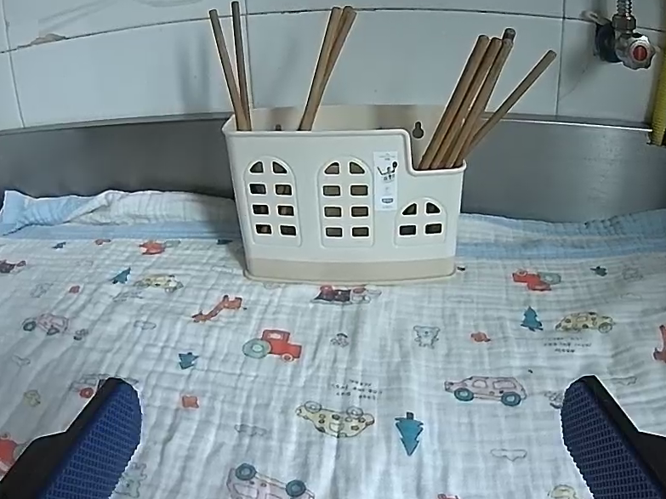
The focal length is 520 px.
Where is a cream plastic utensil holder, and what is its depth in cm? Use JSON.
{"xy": [337, 204], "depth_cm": 42.4}
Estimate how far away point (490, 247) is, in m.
0.507
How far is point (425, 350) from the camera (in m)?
0.382
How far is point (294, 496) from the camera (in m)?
0.273
